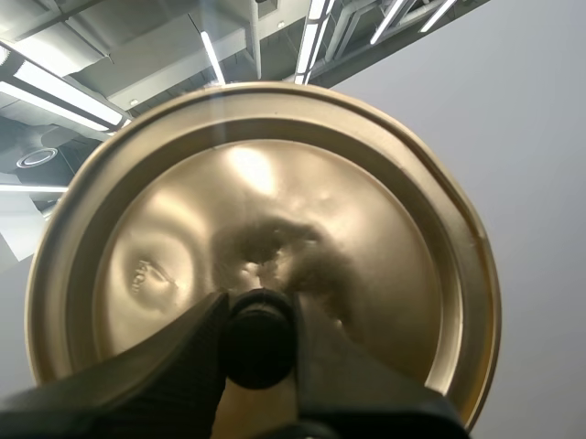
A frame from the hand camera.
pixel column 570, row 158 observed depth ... 48.2 cm.
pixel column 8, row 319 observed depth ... 43.6 cm.
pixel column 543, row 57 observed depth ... 51.1 cm.
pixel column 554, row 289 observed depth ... 44.7 cm.
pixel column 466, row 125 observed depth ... 50.7 cm.
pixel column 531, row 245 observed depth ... 47.1 cm.
